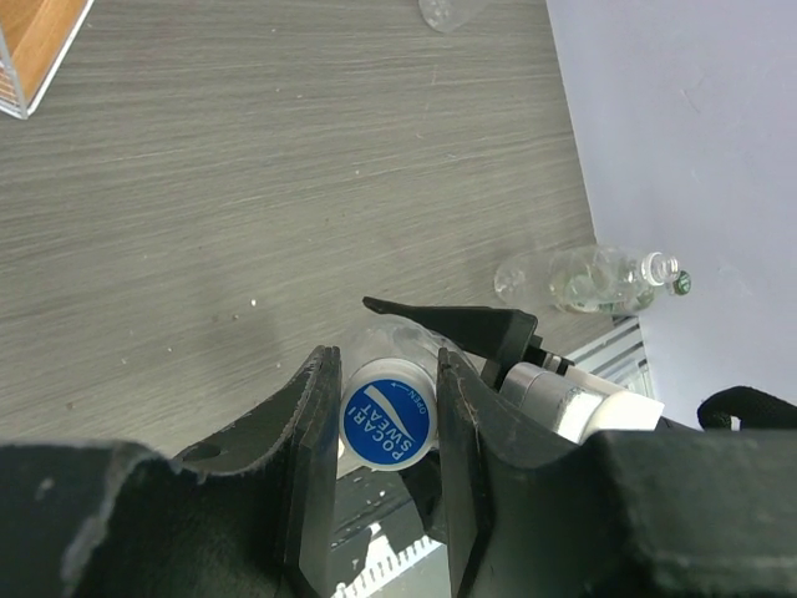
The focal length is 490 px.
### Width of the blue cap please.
~2 cm

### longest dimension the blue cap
~3 cm

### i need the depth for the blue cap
~12 cm

